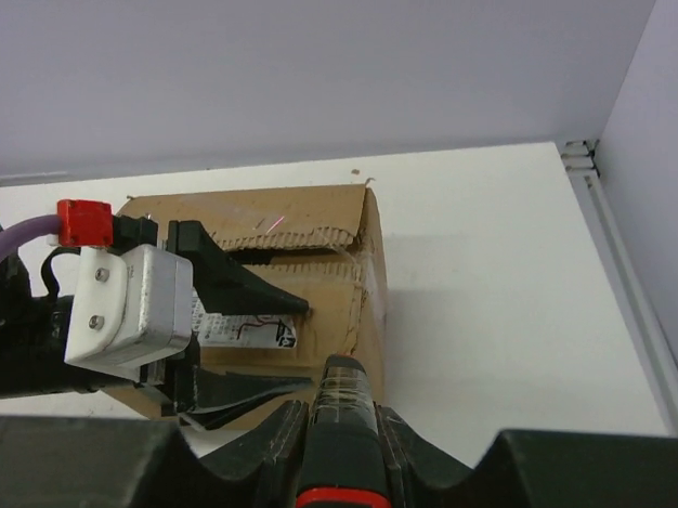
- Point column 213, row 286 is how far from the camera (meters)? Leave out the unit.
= 0.275
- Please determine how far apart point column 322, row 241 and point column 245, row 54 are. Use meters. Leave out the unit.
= 0.407
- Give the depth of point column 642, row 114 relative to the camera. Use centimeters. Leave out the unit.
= 54.4
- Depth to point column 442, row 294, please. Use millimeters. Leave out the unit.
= 503
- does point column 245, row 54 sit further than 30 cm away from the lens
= yep
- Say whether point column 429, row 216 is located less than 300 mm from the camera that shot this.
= nope
